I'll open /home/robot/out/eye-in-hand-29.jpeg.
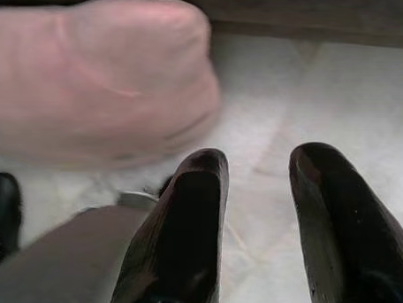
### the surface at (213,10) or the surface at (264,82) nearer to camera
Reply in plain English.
Between the surface at (213,10) and the surface at (264,82), the one closer to the camera is the surface at (213,10).

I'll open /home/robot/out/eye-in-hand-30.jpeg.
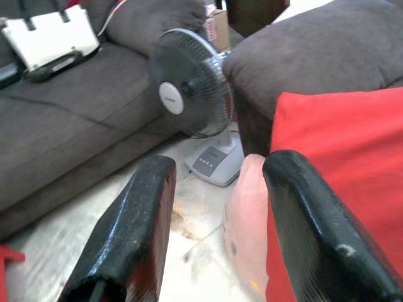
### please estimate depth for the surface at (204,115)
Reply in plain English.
Measured from the camera, the surface at (204,115) is 0.746 m away.

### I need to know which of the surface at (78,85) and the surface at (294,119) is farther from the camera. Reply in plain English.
Out of the surface at (78,85) and the surface at (294,119), the one further from the camera is the surface at (78,85).

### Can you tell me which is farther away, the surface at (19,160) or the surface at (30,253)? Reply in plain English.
Of the surface at (19,160) and the surface at (30,253), the camera is farther from the surface at (30,253).

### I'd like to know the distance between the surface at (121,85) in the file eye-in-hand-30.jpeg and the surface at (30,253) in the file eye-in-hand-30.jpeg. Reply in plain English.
The distance from the surface at (121,85) in the file eye-in-hand-30.jpeg to the surface at (30,253) in the file eye-in-hand-30.jpeg is 0.678 m.

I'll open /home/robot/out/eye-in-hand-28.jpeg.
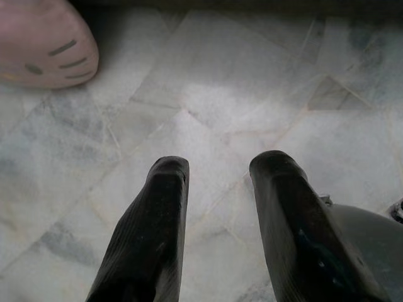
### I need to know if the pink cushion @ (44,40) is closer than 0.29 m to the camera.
no

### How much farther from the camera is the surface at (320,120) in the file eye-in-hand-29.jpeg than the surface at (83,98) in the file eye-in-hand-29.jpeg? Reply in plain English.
The surface at (320,120) in the file eye-in-hand-29.jpeg is farther from the camera than the surface at (83,98) in the file eye-in-hand-29.jpeg by 0.258 m.

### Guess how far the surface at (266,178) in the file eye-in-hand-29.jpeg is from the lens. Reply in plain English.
Looking through the camera, the surface at (266,178) in the file eye-in-hand-29.jpeg is about 0.642 m away.

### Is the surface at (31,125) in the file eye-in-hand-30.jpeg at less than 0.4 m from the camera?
no

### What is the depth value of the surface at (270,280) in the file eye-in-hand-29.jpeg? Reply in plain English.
The surface at (270,280) in the file eye-in-hand-29.jpeg lies at roughly 0.646 m from the camera.

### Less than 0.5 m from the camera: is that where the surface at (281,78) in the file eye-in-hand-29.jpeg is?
no

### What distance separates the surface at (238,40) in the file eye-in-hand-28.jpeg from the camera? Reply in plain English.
The photo places the surface at (238,40) in the file eye-in-hand-28.jpeg at a depth of 0.669 m.

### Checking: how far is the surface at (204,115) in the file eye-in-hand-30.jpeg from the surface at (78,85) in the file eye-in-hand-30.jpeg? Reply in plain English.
The direct distance between the surface at (204,115) in the file eye-in-hand-30.jpeg and the surface at (78,85) in the file eye-in-hand-30.jpeg works out to 0.443 m.

